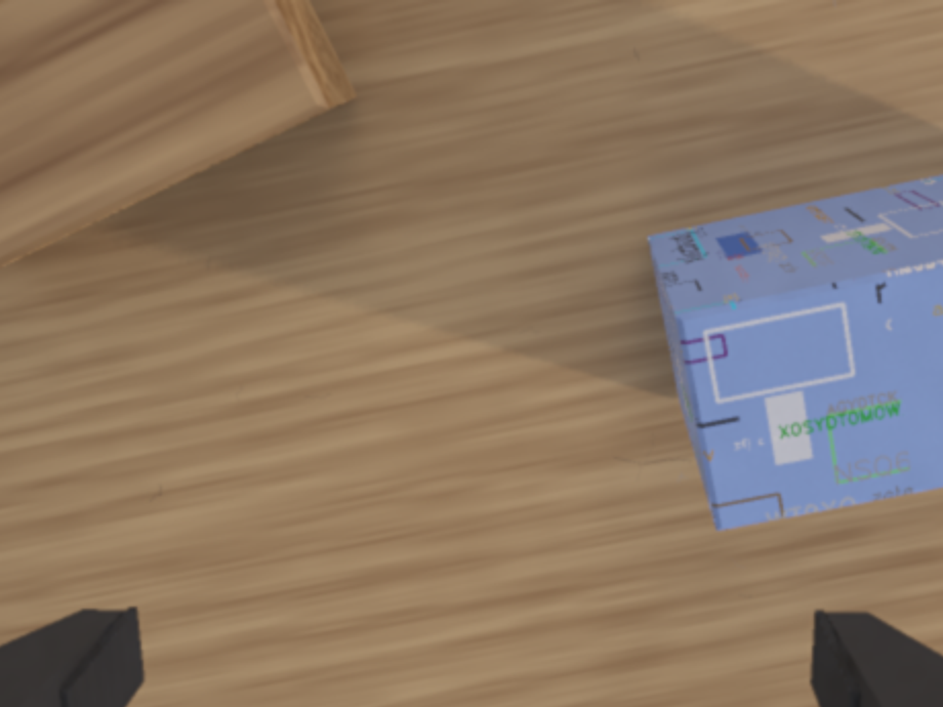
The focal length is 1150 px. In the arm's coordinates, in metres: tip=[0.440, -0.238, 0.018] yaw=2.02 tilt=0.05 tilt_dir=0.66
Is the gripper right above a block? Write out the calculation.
Block: pixel (99, 111)
Going straight down, the gripper lands at: (518, 353)
Error right in the picture ≈ -0.061 m
Error up in the picture ≈ 0.045 m
Picture right, in the arm's axes = (cos(yaw), sin(yaw)) = (cos(2.02), sin(2.02)) = (-0.434, 0.901)
Picture up, in the arm's axes = (-sin(yaw), cos(yaw)) = (-0.901, -0.434)
Move = error right · picture right + error up · picture up = -0.061 · (-0.434, 0.901) + 0.045 · (-0.901, -0.434) = (-0.014, -0.074) m
New position = tip + move = (0.440, -0.238) + (-0.014, -0.074) = (0.426, -0.312) m
Distance to move = √((-0.014)² + (-0.074)²) = 0.075 m
Lined up (within 0.02 m)? 0.075 ≥ 0.02, so no
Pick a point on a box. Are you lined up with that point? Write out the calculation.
Box: pixel (919, 339)
Going straight down, the gripper lands at: (518, 353)
Error right in the picture ≈ 0.056 m
Error up in the picture ≈ 0.019 m
Picture right, in the arm's axes = (cos(yaw), sin(yaw)) = (cos(2.02), sin(2.02)) = (-0.434, 0.901)
Picture up, in the arm's axes = (-sin(yaw), cos(yaw)) = (-0.901, -0.434)
Move = error right · picture right + error up · picture up = 0.056 · (-0.434, 0.901) + 0.019 · (-0.901, -0.434) = (-0.041, 0.042) m
New position = tip + move = (0.440, -0.238) + (-0.041, 0.042) = (0.399, -0.196) m
Distance to move = √((-0.041)² + 0.042²) = 0.059 m
Lined up (within 0.02 m)? 0.059 ≥ 0.02, so no
